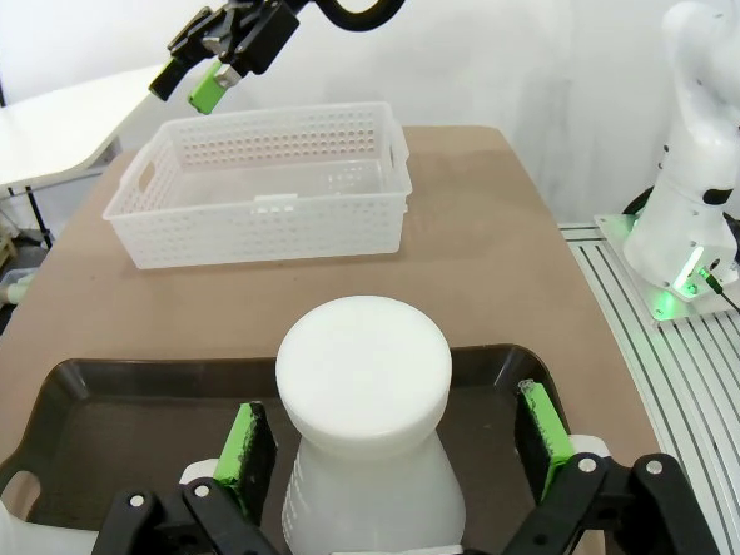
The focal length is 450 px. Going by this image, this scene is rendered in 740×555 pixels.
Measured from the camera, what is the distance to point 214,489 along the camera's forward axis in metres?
0.095

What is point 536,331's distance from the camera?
1.195 ft

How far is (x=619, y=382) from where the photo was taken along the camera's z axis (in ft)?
1.058

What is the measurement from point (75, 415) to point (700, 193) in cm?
60.7

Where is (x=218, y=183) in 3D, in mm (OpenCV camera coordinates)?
(-193, -120, 551)

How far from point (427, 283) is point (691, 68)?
34.0 cm

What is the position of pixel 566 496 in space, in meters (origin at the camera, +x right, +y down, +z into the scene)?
(0.042, 0.046, 0.082)

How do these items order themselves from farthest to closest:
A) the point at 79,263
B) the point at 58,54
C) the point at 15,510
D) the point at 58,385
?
the point at 58,54 > the point at 79,263 > the point at 58,385 > the point at 15,510

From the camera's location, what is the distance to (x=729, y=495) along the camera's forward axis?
277mm

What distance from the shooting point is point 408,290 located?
403mm

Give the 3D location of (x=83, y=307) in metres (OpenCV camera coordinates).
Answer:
(-0.278, 0.029, 0.380)

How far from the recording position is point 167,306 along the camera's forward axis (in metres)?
0.393

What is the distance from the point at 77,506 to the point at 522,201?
0.548 meters

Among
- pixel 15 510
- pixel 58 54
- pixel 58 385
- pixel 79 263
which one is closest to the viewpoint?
pixel 15 510

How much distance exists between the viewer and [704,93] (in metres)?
0.327

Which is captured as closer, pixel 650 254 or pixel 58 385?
pixel 58 385

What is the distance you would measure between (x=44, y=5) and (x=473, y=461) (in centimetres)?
148.2

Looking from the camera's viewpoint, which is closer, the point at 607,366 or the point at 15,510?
the point at 15,510

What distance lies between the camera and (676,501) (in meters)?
0.073

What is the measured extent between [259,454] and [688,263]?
1.587 ft

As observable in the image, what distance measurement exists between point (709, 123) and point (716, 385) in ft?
0.871

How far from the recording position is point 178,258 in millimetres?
419
